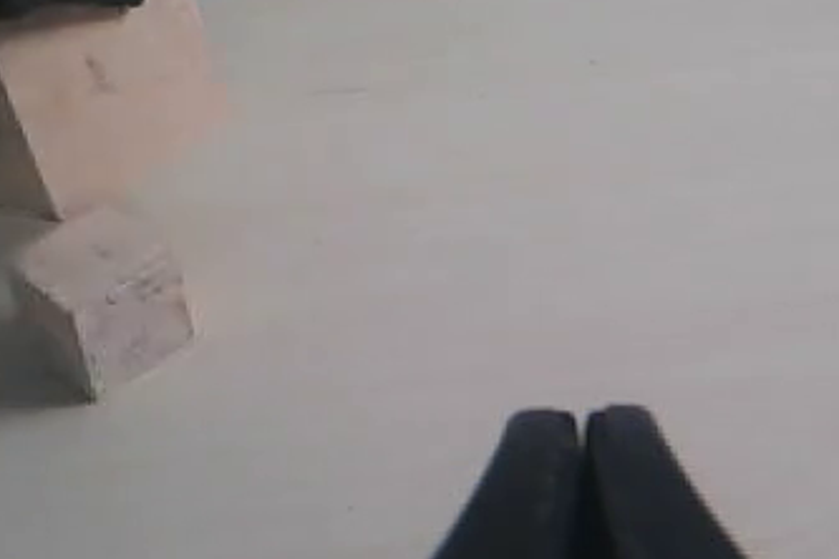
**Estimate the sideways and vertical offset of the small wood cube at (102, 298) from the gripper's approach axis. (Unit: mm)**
140 millimetres to the left, then 100 millimetres down

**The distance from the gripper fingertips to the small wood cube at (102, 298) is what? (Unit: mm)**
296 millimetres

